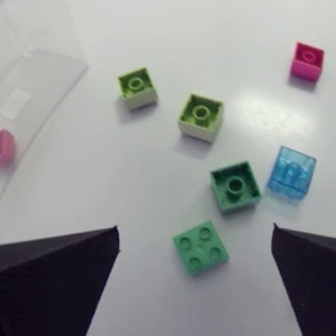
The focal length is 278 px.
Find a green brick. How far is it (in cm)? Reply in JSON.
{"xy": [200, 247], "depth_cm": 19.3}
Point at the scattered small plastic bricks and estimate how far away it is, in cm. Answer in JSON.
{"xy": [232, 188], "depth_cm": 21.7}
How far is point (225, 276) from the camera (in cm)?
20.1
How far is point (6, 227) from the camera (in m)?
0.23
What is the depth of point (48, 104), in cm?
26.6
